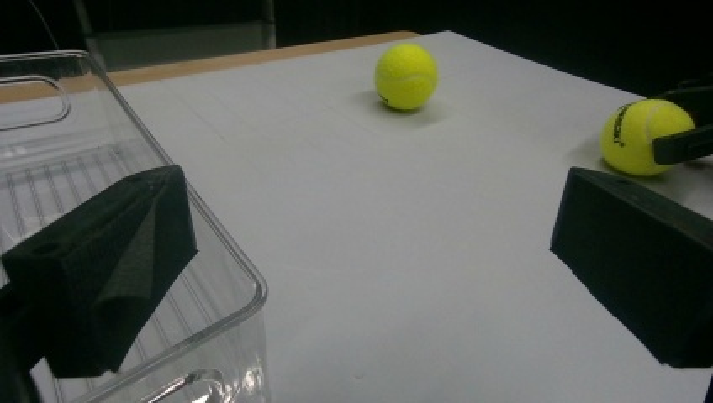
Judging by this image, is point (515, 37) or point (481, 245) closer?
point (481, 245)

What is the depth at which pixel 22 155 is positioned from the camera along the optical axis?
25.4 cm

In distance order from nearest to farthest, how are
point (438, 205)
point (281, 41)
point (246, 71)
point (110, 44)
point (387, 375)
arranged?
1. point (387, 375)
2. point (438, 205)
3. point (246, 71)
4. point (110, 44)
5. point (281, 41)

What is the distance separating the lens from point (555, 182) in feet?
1.042

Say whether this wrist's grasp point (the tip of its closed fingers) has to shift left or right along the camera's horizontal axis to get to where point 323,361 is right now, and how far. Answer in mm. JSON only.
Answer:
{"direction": "left", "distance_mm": 20}

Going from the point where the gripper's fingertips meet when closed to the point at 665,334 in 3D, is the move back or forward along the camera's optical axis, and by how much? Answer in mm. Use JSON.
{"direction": "back", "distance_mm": 45}

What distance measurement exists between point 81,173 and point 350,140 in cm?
21.0

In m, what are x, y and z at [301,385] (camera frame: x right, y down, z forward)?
(-0.024, 0.082, 0.162)

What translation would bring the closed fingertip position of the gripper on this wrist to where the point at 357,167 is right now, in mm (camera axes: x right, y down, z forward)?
(-4, -24, 197)

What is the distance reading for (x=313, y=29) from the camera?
5.479ft

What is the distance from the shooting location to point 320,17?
5.276 ft

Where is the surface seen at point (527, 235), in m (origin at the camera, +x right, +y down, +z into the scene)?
(0.121, 0.024, 0.258)

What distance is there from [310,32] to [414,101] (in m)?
1.516

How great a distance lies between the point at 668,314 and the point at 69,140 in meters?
0.342

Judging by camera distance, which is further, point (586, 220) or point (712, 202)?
point (712, 202)

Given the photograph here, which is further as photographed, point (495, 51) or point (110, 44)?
point (110, 44)

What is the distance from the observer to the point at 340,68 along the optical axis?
488 millimetres

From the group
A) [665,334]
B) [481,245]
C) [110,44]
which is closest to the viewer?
[665,334]

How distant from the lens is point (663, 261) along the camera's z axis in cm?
6.2

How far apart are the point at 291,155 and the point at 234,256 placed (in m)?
0.197

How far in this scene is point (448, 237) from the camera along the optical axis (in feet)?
0.815

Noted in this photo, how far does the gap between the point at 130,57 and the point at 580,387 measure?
1.725 metres

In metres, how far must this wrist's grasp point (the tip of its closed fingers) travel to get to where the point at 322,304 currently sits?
0.109

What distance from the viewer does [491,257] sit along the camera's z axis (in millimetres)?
237

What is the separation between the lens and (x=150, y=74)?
0.444m

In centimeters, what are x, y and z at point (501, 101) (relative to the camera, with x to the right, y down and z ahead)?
(18.0, -12.5, 45.2)

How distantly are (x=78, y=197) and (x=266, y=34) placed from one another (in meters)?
1.704
